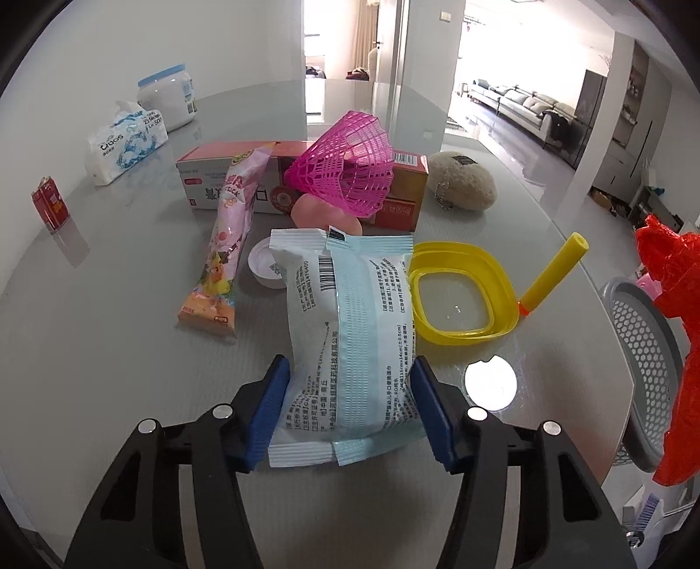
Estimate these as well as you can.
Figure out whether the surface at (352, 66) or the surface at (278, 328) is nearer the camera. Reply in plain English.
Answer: The surface at (278, 328) sits closer.
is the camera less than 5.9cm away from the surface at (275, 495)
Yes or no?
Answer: No.
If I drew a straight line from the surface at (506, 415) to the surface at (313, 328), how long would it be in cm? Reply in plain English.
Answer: About 11.2cm, straight-line.
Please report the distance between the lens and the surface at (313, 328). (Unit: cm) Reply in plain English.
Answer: It's 10.2cm away.
